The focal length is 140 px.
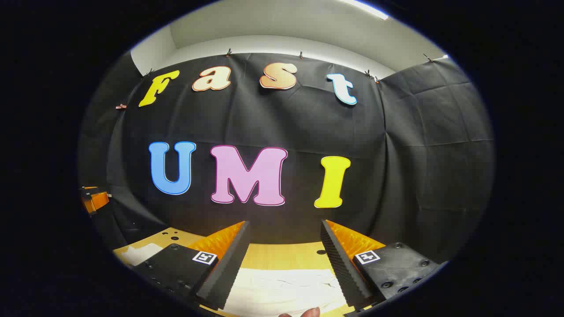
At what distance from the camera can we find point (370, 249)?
0.223 ft

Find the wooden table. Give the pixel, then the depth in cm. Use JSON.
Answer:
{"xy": [282, 254], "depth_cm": 59.2}

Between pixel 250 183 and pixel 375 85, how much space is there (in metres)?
1.165

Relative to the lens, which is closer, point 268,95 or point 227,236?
point 227,236

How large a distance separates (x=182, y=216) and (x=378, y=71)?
76.62 inches

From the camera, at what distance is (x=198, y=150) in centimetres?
61.4

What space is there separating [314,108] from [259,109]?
0.903 feet

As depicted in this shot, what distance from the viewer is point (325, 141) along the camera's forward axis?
2.189ft

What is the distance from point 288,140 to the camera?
64.7cm

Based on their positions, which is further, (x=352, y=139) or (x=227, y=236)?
(x=352, y=139)

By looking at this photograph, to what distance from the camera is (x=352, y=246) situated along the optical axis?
0.078 meters

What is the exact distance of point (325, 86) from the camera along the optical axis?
2.166 ft

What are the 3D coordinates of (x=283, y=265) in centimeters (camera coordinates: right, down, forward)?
(0.1, 54.2, 48.4)

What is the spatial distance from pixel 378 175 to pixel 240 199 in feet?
2.664

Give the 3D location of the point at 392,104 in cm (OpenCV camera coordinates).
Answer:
(76.6, -46.0, 68.6)

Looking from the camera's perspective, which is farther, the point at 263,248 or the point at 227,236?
the point at 263,248

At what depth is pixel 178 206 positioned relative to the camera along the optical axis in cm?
61.2

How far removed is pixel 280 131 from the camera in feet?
2.113

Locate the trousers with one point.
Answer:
(284, 286)
